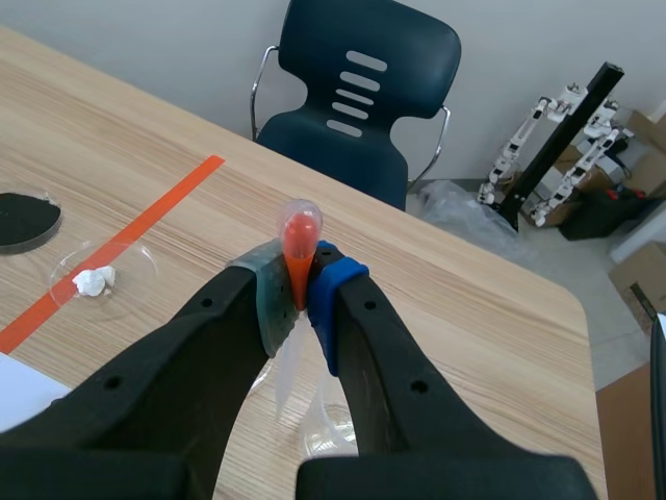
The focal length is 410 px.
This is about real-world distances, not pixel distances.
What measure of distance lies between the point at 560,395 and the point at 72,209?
56.6cm

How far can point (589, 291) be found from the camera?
1754mm

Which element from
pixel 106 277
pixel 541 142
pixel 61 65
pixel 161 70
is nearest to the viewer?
pixel 106 277

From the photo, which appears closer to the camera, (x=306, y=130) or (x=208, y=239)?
(x=208, y=239)

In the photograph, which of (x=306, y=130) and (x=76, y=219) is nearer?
(x=76, y=219)

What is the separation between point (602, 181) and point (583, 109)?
51.6 centimetres

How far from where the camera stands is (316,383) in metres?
0.378

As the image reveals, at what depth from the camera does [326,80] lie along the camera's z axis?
109.8 cm

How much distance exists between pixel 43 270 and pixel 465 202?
154.5 cm

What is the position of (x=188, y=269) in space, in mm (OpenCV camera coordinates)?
(-156, 22, 421)

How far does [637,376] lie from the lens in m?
0.640

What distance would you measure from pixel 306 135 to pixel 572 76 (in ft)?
3.669

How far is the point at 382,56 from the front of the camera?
1004 millimetres

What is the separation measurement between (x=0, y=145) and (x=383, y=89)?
85.1 centimetres

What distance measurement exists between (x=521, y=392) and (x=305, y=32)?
3.030ft

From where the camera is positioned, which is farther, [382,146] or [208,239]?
[382,146]

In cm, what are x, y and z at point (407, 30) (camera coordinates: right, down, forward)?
(16.1, -51.4, 95.8)

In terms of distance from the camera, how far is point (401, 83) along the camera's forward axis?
1.034 metres

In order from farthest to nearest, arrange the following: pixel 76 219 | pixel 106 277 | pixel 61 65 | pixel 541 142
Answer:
pixel 541 142, pixel 61 65, pixel 76 219, pixel 106 277

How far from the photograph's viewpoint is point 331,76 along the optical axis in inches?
42.59

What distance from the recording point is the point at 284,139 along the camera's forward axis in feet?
3.671

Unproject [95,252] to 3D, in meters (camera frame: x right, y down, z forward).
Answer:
(-0.244, 0.005, 0.403)

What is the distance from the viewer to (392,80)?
40.92 inches
